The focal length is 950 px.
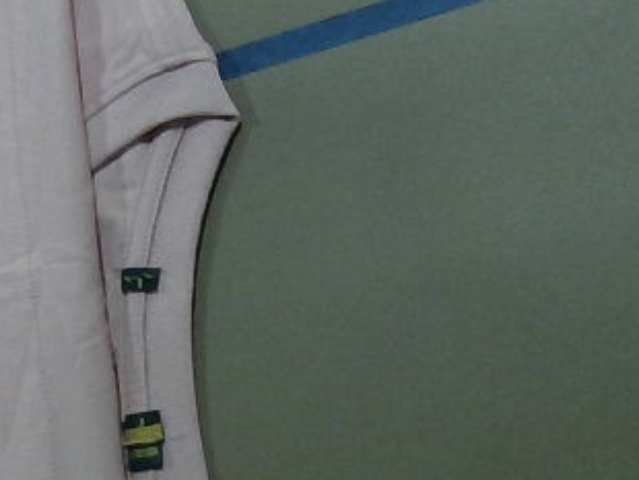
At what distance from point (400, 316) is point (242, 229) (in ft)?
0.19

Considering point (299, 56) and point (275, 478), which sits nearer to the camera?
point (275, 478)

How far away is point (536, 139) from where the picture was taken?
28.0cm

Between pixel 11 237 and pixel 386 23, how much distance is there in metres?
0.14

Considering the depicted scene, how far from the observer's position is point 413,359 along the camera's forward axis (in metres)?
0.28

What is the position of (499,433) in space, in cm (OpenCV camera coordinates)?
(5.1, 5.5, 26.4)

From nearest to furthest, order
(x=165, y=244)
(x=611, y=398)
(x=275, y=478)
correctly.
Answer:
(x=611, y=398) < (x=275, y=478) < (x=165, y=244)

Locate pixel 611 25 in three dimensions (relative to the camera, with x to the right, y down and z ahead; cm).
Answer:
(8.5, -6.2, 28.1)

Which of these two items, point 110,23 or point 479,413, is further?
point 110,23

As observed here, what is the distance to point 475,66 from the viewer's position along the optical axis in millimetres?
290

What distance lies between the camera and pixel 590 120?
0.28m

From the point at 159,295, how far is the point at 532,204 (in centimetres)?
11.8

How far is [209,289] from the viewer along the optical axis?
11.75 inches

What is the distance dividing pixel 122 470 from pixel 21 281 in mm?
72

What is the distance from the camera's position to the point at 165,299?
0.30 metres

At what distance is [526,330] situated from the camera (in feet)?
0.88

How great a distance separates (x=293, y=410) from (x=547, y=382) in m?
0.07

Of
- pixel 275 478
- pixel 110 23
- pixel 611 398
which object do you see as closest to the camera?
pixel 611 398

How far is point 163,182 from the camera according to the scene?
30.8 cm

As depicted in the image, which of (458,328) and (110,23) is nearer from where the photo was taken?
(458,328)

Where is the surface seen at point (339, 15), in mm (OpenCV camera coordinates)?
(6, -70, 305)

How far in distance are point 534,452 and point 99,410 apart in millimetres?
133

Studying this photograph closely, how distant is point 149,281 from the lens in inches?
11.90
